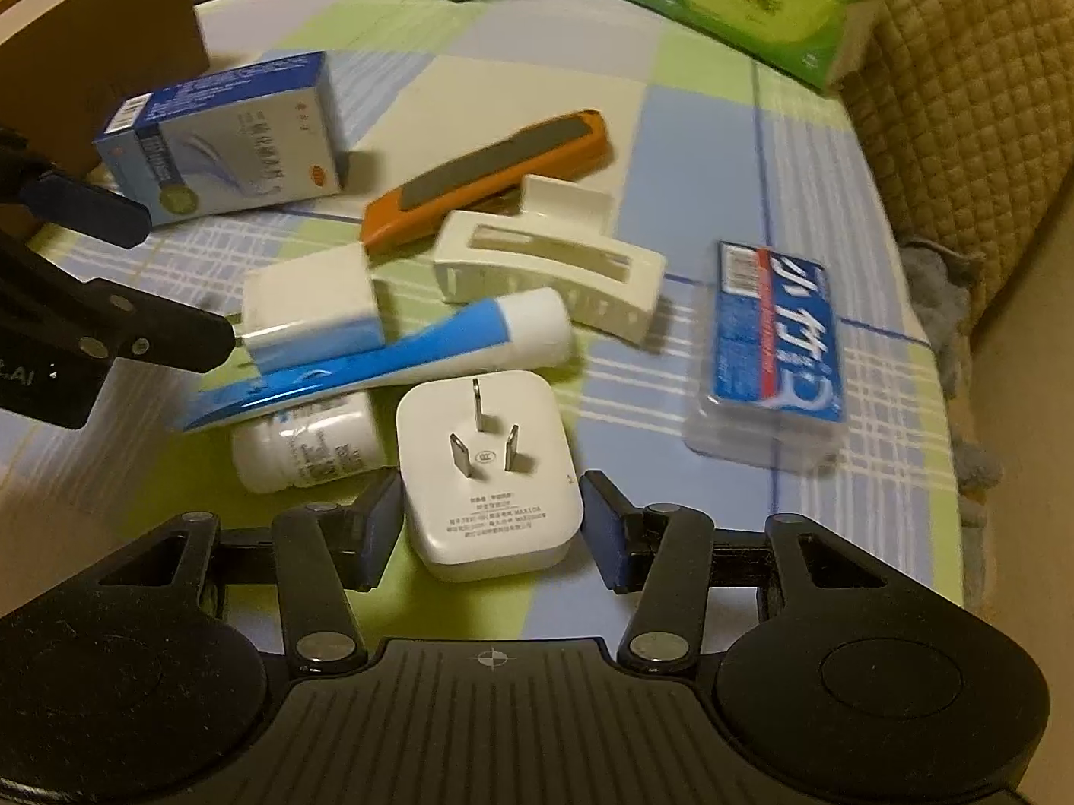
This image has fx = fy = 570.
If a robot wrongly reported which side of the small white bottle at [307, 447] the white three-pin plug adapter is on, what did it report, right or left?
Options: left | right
left
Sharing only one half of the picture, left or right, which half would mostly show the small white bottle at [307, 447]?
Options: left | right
left
